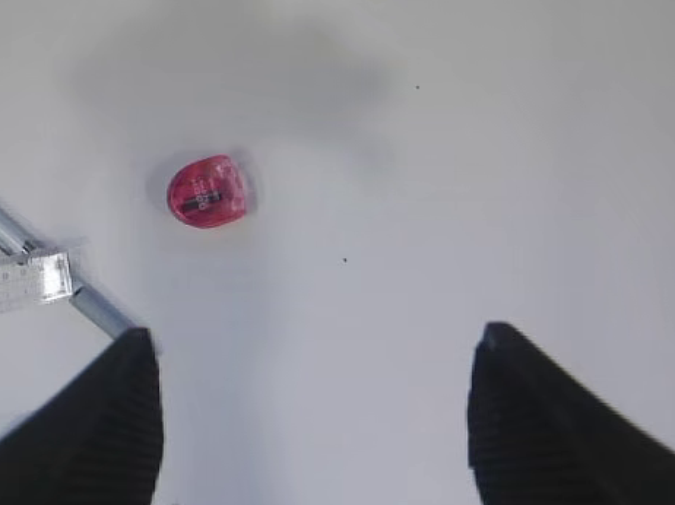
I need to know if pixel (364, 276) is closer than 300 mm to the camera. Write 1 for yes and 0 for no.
0
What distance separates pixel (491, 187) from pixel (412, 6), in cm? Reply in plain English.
Taking depth into account, pixel (491, 187) and pixel (412, 6) are 11.4 cm apart.
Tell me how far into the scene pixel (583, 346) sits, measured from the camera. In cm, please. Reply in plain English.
Pixel (583, 346) sits 40.0 cm from the camera.
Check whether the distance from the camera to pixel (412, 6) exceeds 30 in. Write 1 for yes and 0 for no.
0
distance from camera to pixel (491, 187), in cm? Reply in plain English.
From the lens, pixel (491, 187) is about 40.3 cm away.
